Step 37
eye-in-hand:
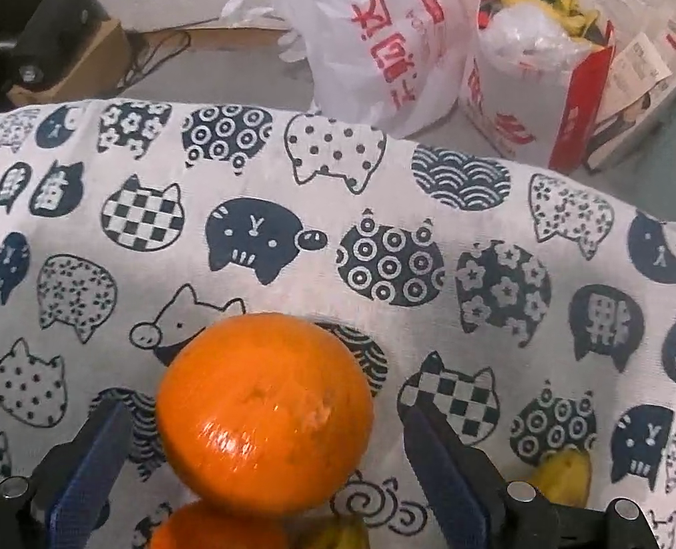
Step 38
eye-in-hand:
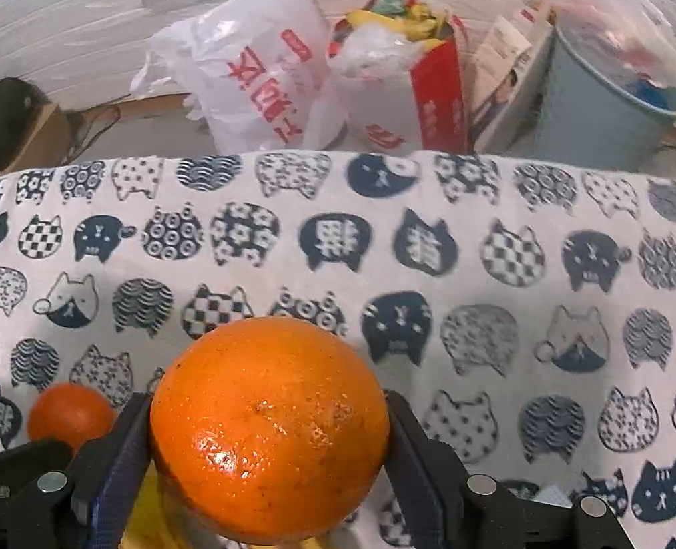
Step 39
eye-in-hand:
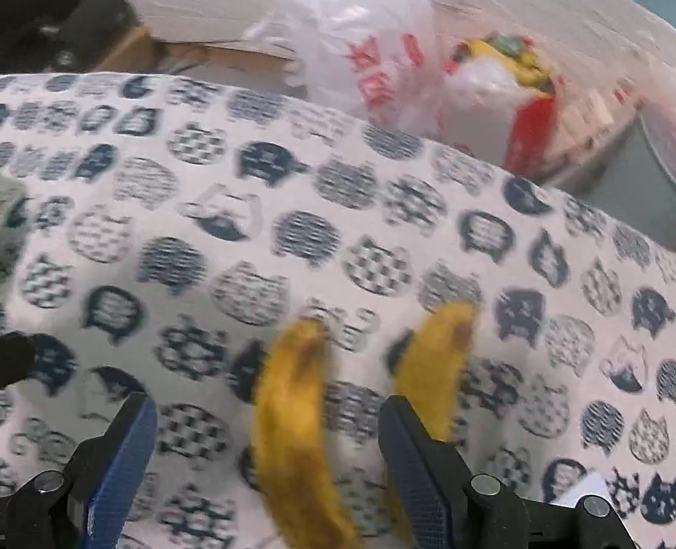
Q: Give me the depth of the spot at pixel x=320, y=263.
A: 24.9 cm
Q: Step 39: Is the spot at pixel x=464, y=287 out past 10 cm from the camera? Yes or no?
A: yes
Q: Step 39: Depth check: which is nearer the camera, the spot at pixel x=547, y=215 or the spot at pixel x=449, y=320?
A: the spot at pixel x=449, y=320
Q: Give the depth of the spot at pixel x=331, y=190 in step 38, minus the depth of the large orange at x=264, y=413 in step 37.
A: 12.8 cm
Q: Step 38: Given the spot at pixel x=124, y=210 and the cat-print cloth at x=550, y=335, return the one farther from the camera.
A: the spot at pixel x=124, y=210
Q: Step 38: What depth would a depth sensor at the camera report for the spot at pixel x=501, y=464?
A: 17.9 cm
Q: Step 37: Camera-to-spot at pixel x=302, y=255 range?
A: 15.9 cm
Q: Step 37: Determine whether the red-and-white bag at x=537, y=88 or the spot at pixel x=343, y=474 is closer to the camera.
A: the spot at pixel x=343, y=474
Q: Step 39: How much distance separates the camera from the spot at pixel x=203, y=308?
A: 22.8 cm
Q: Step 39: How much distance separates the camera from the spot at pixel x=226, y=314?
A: 23.0 cm
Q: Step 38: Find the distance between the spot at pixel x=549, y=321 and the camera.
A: 20.1 cm
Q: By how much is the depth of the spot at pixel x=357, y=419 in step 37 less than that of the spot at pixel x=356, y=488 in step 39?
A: 9.3 cm
